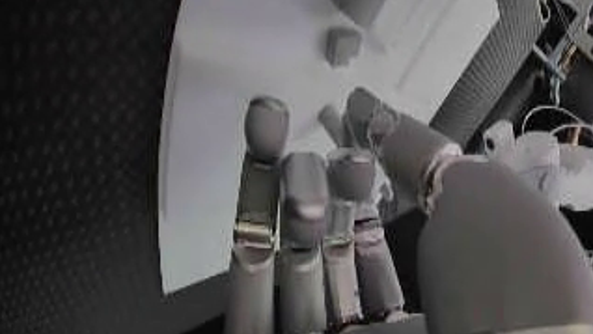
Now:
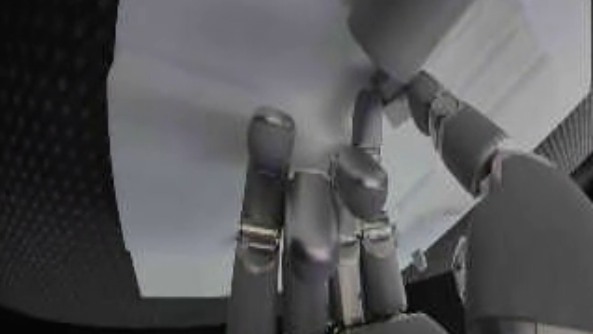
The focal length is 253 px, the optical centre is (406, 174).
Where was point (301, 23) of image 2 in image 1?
[298, 10]
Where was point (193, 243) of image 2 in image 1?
[214, 211]
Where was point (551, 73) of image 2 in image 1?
[462, 7]
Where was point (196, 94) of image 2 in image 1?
[230, 71]
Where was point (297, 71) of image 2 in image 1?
[296, 42]
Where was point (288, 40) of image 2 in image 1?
[291, 22]
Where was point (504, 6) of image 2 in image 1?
out of view
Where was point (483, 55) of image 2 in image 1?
[410, 5]
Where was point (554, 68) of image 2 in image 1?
[464, 2]
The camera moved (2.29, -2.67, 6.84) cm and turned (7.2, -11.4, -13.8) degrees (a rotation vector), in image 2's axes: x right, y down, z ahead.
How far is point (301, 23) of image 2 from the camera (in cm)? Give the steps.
In image 1: (298, 10)
Lens distortion: too large to triangulate
Depth ≈ 8.9 cm
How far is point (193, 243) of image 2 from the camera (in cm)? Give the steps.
In image 1: (214, 211)
Lens distortion: too large to triangulate
Depth ≈ 14.6 cm
